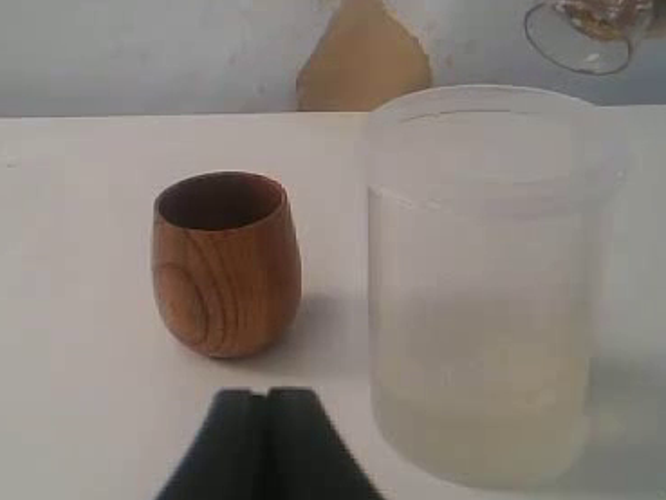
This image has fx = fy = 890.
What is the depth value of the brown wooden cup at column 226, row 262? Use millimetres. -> It's about 401 mm away.
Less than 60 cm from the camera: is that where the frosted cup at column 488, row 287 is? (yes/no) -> Yes.
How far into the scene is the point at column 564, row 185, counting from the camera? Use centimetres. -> Maybe 30.4 cm.
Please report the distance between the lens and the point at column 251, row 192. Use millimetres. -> Depth: 441 mm.
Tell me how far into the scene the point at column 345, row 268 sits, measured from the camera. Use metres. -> About 0.512 m from the camera.
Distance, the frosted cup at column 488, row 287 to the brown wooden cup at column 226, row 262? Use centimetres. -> About 12.8 cm, straight-line.
